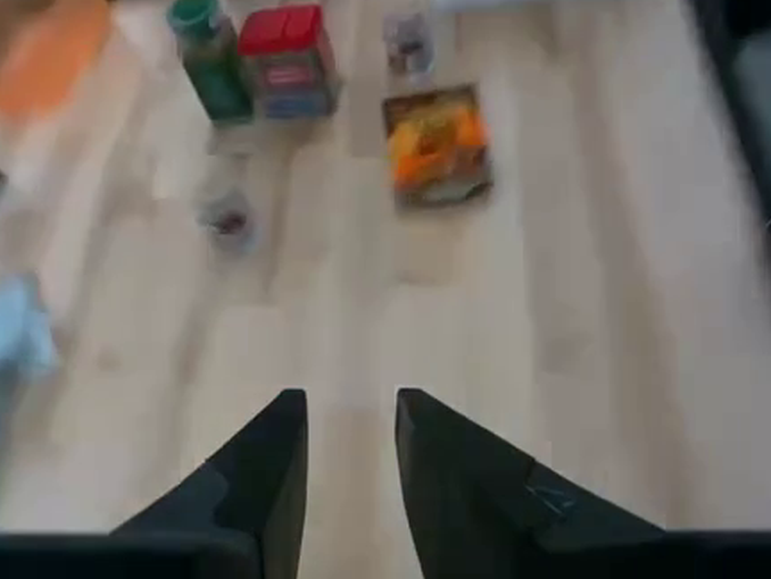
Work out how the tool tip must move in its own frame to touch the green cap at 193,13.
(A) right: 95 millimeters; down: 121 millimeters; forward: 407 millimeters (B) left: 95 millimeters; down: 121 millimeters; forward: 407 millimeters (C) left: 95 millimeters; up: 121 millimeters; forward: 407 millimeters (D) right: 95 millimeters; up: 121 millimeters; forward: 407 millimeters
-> (C) left: 95 millimeters; up: 121 millimeters; forward: 407 millimeters
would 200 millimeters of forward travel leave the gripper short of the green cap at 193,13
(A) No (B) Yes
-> (B) Yes
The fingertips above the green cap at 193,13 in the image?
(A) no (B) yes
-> (A) no
